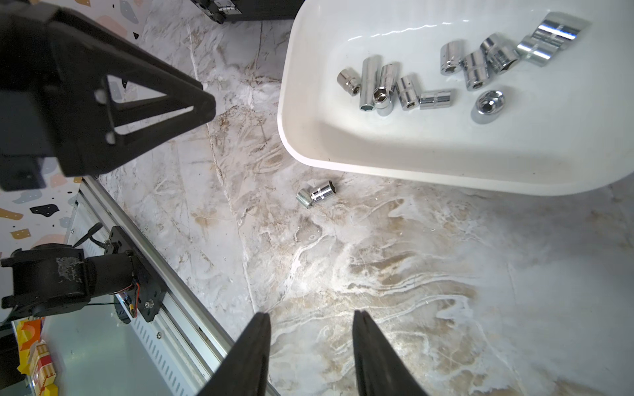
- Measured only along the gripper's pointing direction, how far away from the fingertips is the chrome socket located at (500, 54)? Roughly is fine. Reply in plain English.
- Something like 15 cm.
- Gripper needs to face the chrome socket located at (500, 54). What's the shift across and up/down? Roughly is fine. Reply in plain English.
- 15 cm to the right and 10 cm up in the gripper's frame.
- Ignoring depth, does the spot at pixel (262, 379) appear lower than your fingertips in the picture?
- Yes.
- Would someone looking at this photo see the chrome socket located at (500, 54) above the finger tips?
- Yes.
